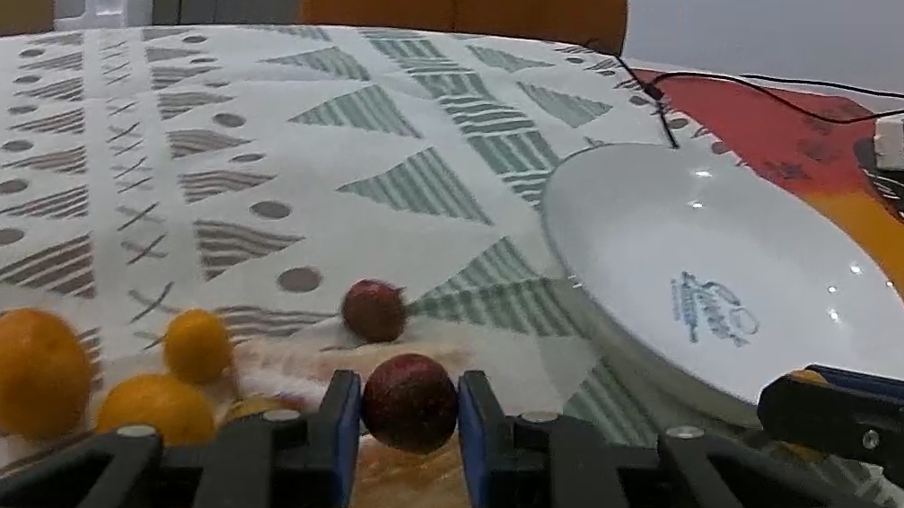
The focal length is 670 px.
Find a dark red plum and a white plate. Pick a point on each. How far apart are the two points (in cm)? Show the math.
Dark red plum: at (411, 404), depth ≈ 13.9 cm
White plate: at (779, 240), depth ≈ 33.9 cm
Offset across the image ≈ 21.0 cm
Depth offset = 33.9 - 13.9 = 20.0 cm
Straight-line distance = √(offset across the image² + depth offset²) = √(21.0² + 20.0²) = 29.0 cm
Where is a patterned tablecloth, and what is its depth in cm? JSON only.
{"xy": [258, 151], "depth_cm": 35.0}
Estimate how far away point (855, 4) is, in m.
0.780
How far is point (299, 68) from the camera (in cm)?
44.0
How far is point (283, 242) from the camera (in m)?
0.291
